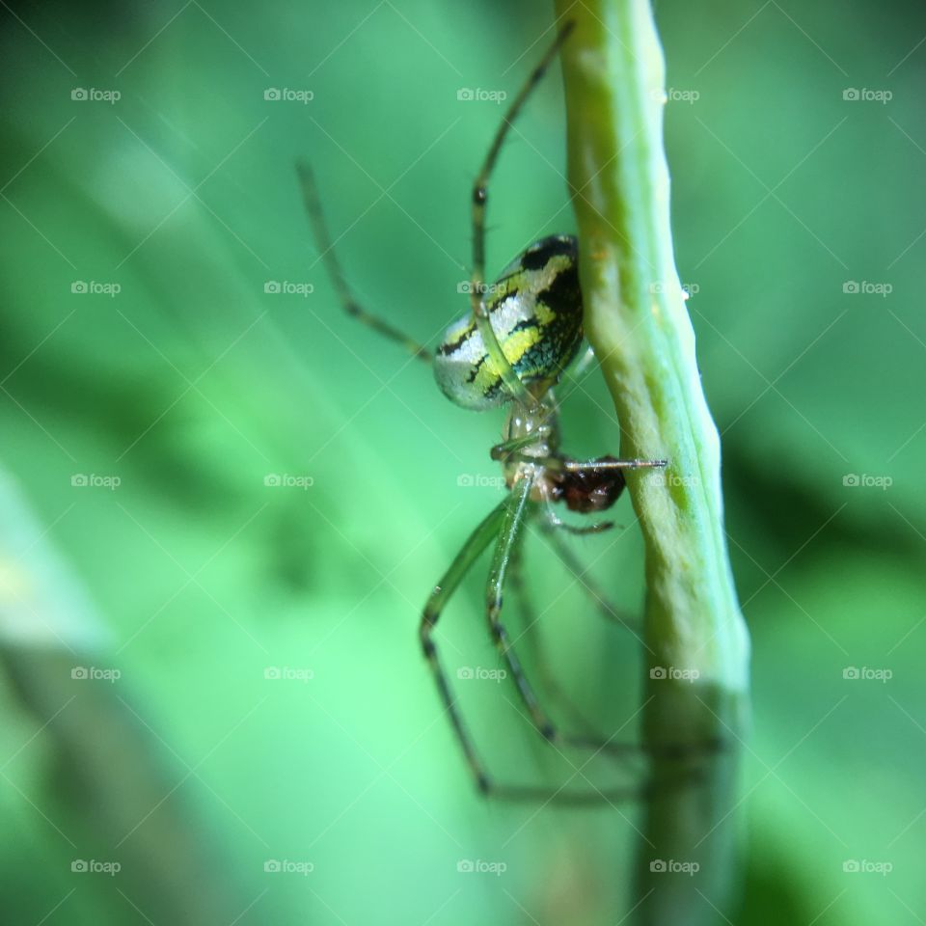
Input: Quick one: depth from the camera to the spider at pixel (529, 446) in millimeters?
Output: Around 29 mm.
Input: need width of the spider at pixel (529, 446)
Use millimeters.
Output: Around 8 mm.
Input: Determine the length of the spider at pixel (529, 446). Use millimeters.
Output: Around 17 mm.
